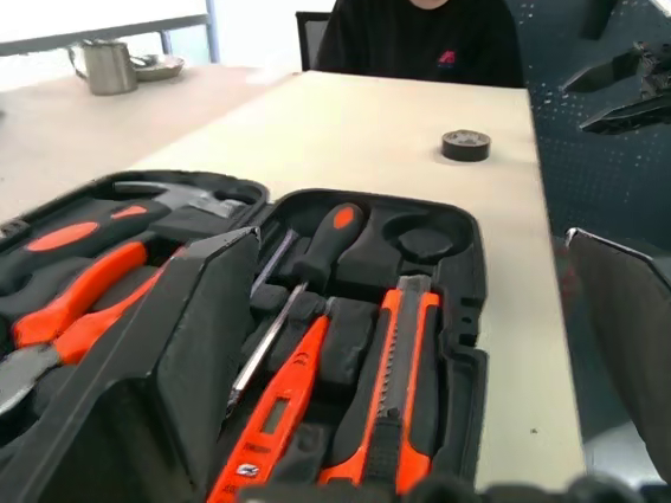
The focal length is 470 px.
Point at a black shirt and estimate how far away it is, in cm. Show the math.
Position in the image: (380, 34)
Endpoints: (332, 14), (515, 29)
Size in pixels = √((515 - 332)² + (29 - 14)²) = 184 px
Actual size ≈ 37.9 cm
Distance = focal length · actual size / size in pixels = 470 · 37.9 / 184 = 96.8 cm
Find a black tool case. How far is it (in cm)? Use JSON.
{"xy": [127, 425], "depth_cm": 6.0}
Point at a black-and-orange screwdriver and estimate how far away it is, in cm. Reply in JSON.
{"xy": [385, 438], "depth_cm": 17.4}
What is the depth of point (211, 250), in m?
0.081
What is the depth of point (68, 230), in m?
0.280
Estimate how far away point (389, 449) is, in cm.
17.1
